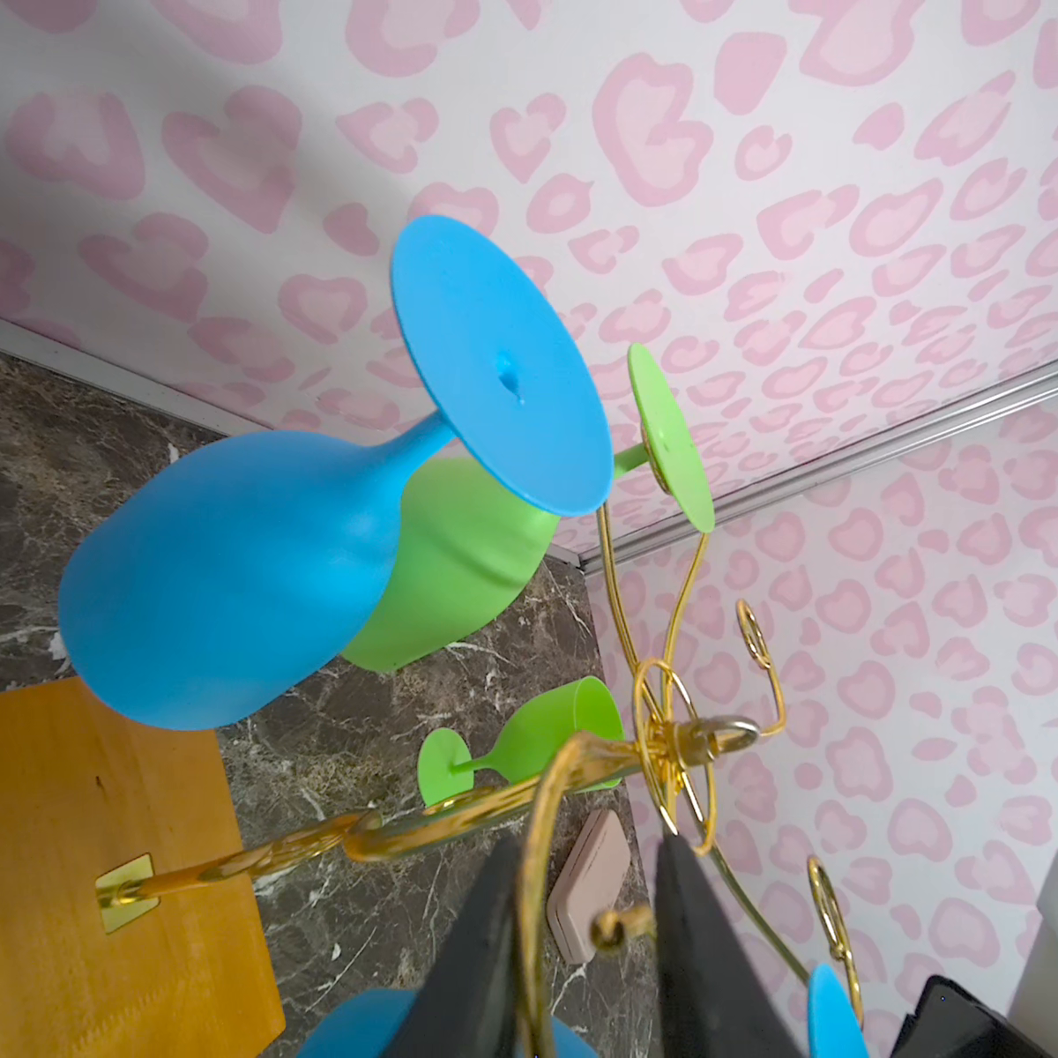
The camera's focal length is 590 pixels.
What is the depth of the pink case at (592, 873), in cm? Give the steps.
True size ≈ 15.0 cm
Edges: (561, 950), (616, 817)
Apparent size = √((616 − 561)² + (950 − 817)²) = 144 px
Depth = focal length × true size / apparent size = 590 × 15.0 / 144 = 61.5 cm
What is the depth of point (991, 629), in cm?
75.5
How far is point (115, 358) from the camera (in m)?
0.411
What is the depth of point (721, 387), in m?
0.638
